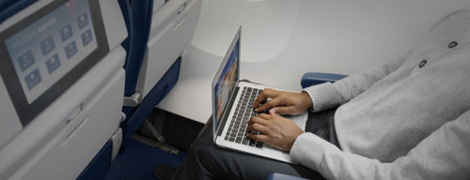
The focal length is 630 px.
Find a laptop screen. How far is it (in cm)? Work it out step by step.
Location: (226, 81)
Endpoints: (214, 131), (239, 29)
Span in the image = √((239 - 214)² + (131 - 29)²) = 105 px
Actual span ≈ 28.6 cm
Depth = focal length · actual span / span in the image = 630 · 28.6 / 105 = 171.6 cm
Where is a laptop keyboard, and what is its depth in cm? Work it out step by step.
Location: (243, 119)
Endpoints: (240, 142), (249, 87)
Span in the image = √((249 - 240)² + (142 - 87)²) = 56 px
Actual span ≈ 16.0 cm
Depth = focal length · actual span / span in the image = 630 · 16.0 / 56 = 180.0 cm
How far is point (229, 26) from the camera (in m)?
2.248
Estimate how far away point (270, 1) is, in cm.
213.2
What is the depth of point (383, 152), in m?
1.600
